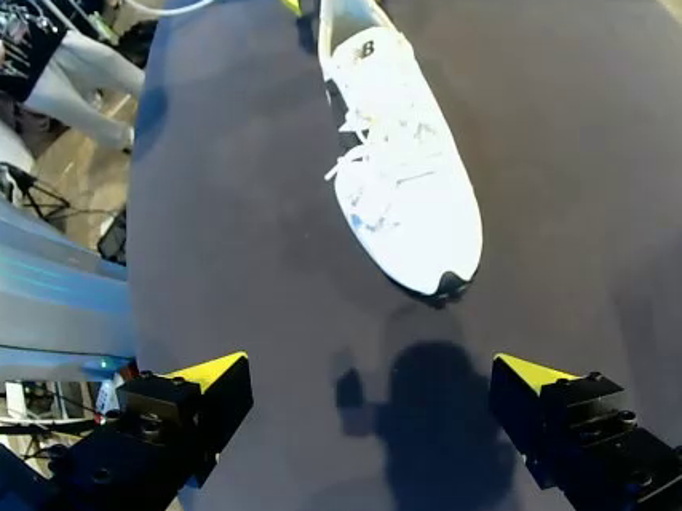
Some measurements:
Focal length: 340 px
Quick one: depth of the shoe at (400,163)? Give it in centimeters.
Around 23.1 cm

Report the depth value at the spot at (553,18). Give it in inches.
Around 12.1 in

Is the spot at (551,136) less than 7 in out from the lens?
No

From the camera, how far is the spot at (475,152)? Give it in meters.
Around 0.294 m

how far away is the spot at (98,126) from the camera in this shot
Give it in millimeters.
Around 1251 mm

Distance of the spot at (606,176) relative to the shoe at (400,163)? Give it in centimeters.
Around 22.6 cm

